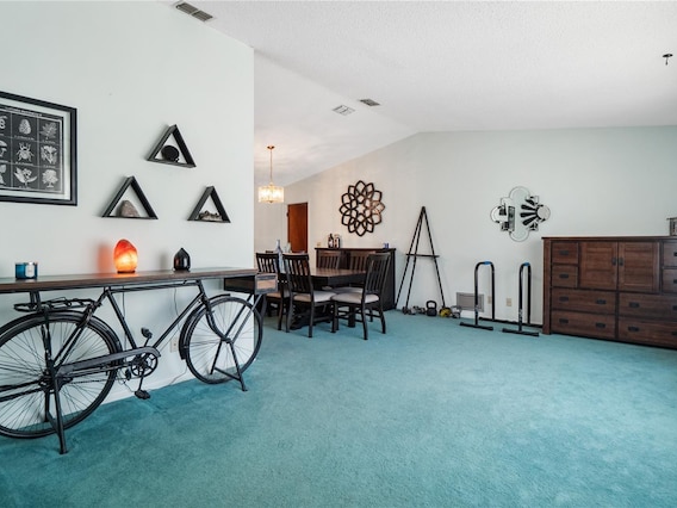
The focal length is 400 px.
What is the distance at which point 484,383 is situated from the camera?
121 inches

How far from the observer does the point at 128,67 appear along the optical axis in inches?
107

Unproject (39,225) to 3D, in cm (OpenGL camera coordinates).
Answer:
(-177, 17, -236)

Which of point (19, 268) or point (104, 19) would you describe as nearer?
point (19, 268)

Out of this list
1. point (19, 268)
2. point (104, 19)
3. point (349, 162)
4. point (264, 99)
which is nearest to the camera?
point (19, 268)

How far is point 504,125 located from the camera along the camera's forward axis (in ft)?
16.9

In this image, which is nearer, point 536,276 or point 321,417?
point 321,417

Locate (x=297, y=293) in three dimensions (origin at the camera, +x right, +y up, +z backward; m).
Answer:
(-0.49, -0.48, -4.78)

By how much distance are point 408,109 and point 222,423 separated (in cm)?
404

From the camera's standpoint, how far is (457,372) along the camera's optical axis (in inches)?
131

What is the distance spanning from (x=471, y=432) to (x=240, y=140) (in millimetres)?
2823

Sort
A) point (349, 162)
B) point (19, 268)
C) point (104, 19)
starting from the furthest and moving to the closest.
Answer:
point (349, 162) → point (104, 19) → point (19, 268)

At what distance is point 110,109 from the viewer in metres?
2.64

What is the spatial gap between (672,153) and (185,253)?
17.1ft

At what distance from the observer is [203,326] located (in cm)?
329

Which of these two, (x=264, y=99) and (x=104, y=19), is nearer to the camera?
(x=104, y=19)

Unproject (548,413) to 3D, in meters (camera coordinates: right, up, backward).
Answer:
(1.34, -1.01, -2.52)

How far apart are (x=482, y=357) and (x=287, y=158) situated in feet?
14.4

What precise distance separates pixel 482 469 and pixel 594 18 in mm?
2796

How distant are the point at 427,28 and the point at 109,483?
3343 millimetres

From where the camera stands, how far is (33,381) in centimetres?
227

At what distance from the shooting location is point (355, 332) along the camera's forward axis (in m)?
4.77

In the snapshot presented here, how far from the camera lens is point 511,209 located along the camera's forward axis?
5.37 meters
